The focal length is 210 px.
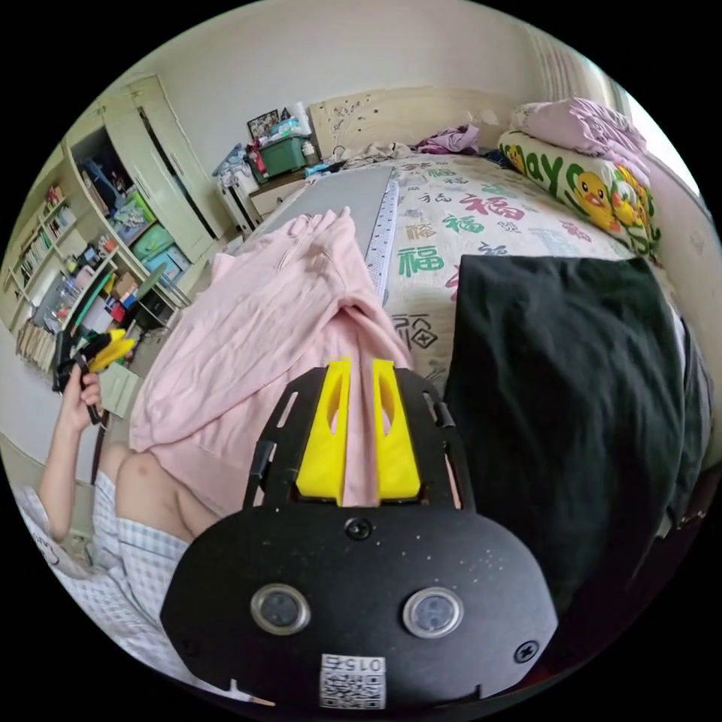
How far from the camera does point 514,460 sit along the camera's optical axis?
157 mm

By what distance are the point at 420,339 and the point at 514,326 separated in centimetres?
16.4

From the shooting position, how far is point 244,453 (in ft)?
0.892

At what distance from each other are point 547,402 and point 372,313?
0.875ft

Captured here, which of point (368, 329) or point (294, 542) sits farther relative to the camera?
point (368, 329)

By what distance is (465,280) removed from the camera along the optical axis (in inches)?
10.29

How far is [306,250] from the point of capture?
20.72 inches

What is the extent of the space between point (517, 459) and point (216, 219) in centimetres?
344.8

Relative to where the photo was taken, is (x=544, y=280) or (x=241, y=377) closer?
(x=544, y=280)

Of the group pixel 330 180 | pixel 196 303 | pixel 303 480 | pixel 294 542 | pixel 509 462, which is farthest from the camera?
pixel 330 180

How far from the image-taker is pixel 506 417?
17.7 cm

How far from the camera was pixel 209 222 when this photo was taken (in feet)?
6.309

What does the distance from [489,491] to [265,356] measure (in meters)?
0.383

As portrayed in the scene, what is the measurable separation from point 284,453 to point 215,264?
2.703 feet

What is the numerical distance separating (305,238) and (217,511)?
707mm

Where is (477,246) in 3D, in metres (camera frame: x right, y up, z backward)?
(0.287, 0.297, -0.430)

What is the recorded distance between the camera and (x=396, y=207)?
2.025ft

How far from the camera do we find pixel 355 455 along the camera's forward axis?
0.829ft

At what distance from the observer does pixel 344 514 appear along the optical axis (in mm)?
47

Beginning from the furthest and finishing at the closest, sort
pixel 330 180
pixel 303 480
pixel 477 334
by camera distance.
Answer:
1. pixel 330 180
2. pixel 477 334
3. pixel 303 480

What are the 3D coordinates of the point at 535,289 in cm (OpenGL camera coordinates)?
(21.8, 9.7, -20.3)

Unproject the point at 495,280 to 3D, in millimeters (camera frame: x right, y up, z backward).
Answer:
(175, 112, -233)

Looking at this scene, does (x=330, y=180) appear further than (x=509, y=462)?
Yes
